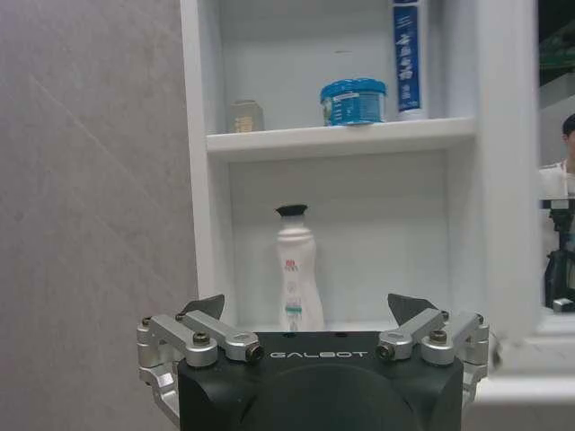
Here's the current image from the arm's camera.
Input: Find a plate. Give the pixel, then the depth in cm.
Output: I can't tell, because I don't see any plate.
